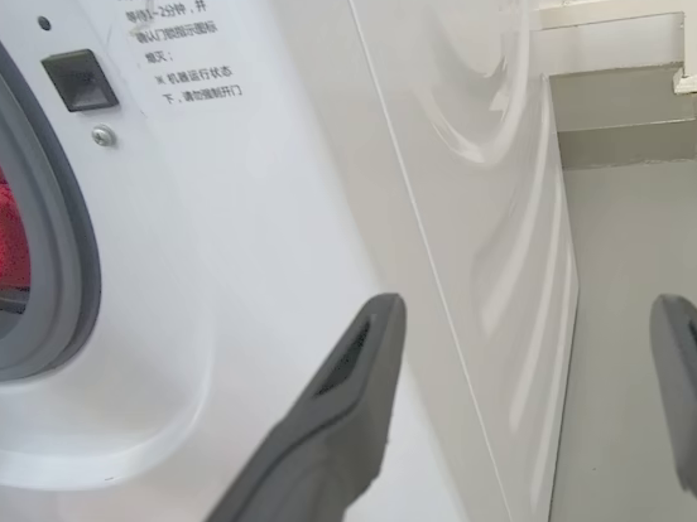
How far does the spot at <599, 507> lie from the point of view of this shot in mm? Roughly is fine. 550
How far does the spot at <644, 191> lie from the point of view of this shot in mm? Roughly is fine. 954
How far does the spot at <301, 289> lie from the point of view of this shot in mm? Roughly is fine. 273
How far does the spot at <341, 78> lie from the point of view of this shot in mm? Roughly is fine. 237
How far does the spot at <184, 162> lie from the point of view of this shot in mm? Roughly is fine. 253
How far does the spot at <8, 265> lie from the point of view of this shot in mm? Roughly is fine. 421
